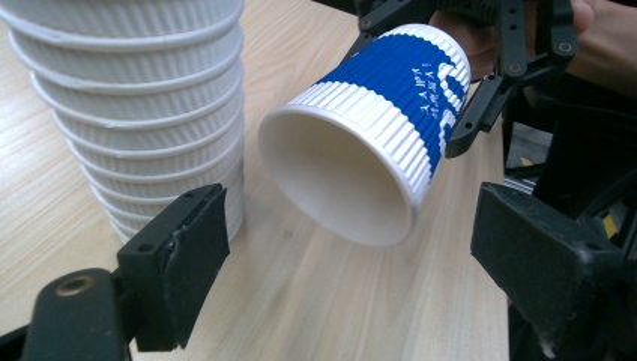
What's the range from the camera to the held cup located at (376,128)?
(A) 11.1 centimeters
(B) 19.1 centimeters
(A) 11.1 centimeters
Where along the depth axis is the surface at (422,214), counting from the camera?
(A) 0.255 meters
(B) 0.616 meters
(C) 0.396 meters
(A) 0.255 meters
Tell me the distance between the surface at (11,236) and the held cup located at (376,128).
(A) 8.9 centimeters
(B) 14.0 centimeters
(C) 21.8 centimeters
(C) 21.8 centimeters
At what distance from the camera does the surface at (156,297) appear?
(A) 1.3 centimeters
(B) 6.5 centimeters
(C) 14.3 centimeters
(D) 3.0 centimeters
(B) 6.5 centimeters
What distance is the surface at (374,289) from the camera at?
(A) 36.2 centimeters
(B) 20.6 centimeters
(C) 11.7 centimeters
(B) 20.6 centimeters
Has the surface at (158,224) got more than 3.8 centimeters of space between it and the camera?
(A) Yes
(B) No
(A) Yes
